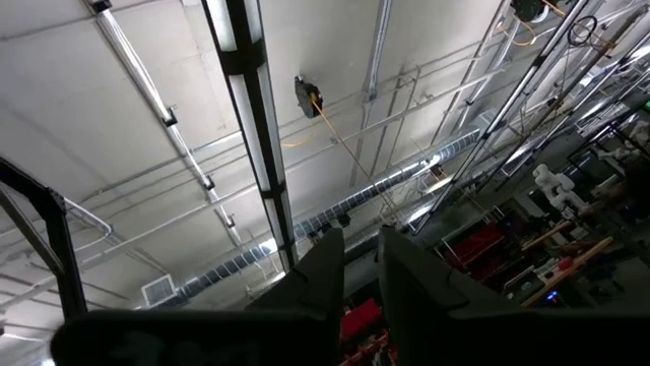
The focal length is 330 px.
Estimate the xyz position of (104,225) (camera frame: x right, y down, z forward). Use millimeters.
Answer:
(-1835, 336, 2704)

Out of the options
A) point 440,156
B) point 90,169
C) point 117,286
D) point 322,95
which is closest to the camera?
point 90,169

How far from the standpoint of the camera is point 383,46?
271.2 centimetres

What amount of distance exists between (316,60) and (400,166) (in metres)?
2.407

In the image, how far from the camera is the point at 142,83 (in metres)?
1.972

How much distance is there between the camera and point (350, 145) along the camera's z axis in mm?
3639

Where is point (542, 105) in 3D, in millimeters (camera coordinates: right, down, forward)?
(3059, -1116, 4603)

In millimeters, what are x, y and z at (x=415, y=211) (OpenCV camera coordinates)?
(1419, 432, 5190)

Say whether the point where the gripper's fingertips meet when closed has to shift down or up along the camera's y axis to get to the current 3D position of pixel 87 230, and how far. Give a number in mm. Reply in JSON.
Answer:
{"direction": "down", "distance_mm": 358}

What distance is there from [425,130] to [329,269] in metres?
4.363

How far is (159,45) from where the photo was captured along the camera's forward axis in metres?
1.861

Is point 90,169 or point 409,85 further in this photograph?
point 409,85

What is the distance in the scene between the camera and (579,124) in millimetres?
5197

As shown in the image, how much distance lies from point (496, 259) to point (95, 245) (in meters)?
4.879

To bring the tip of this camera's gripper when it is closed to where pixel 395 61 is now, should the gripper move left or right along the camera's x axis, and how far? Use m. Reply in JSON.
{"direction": "right", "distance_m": 0.610}

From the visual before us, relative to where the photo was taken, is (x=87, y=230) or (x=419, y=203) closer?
(x=87, y=230)

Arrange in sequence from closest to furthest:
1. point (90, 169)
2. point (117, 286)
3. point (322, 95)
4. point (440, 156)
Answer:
point (90, 169), point (322, 95), point (117, 286), point (440, 156)

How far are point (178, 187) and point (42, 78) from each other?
128.1cm

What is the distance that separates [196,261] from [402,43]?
3229 mm

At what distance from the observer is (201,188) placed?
2994 mm

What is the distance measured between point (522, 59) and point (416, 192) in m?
2.262

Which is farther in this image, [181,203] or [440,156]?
[440,156]

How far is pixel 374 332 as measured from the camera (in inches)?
85.52

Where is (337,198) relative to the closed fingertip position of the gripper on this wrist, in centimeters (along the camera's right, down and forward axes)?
(14.9, 17.3, 433.5)

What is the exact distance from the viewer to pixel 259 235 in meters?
4.154

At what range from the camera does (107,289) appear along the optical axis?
3.402 m

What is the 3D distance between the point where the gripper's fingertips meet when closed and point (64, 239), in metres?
1.023
